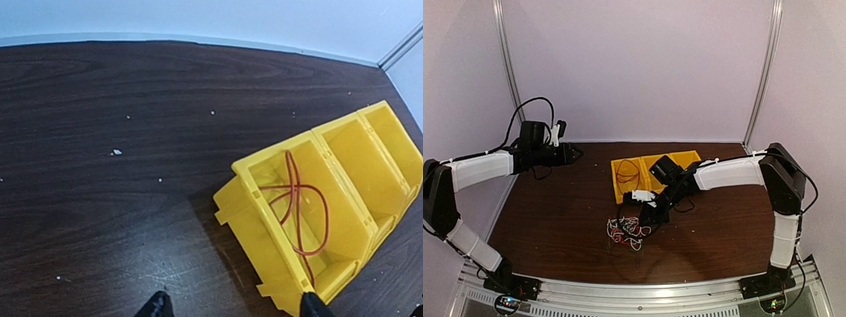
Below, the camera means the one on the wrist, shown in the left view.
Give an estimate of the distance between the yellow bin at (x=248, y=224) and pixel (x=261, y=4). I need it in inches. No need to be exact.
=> Roughly 14 inches.
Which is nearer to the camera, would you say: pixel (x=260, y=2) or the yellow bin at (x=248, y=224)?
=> The yellow bin at (x=248, y=224).
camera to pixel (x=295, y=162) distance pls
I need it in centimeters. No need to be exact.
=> Roughly 34 centimeters.
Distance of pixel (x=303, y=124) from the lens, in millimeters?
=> Roughly 447 millimeters.
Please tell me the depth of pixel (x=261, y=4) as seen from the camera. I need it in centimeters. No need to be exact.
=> Roughly 44 centimeters.
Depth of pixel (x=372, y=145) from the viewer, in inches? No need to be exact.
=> Roughly 15 inches.
